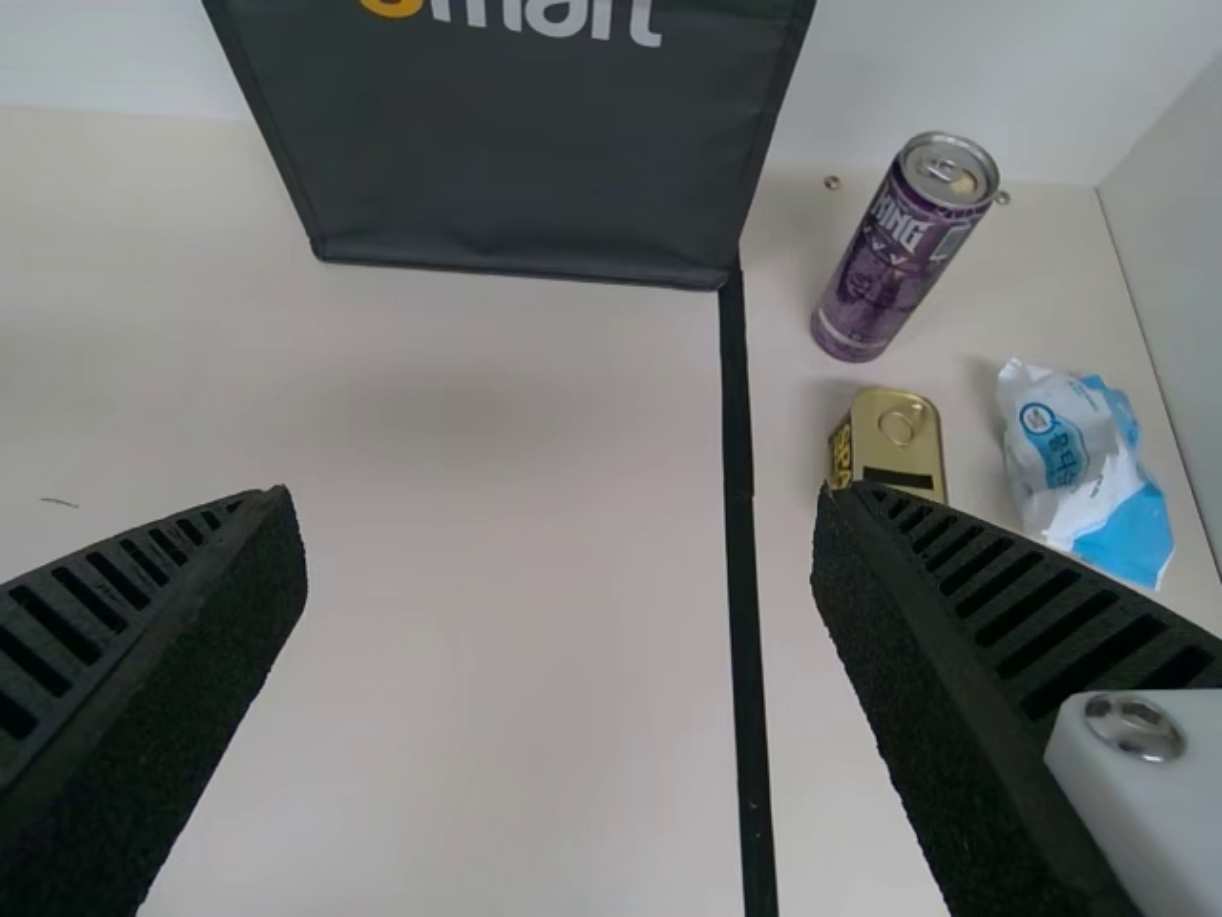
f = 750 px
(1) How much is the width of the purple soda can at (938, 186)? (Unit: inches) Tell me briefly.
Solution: Just about 2.1 inches.
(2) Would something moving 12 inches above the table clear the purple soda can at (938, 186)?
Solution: yep
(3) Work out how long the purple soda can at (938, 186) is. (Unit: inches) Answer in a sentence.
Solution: I'd put the purple soda can at (938, 186) at 6.2 inches.
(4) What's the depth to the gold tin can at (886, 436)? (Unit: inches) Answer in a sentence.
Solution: I'd estimate 17.7 inches.
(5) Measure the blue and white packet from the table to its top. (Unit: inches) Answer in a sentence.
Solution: It stands 3.0 inches high.
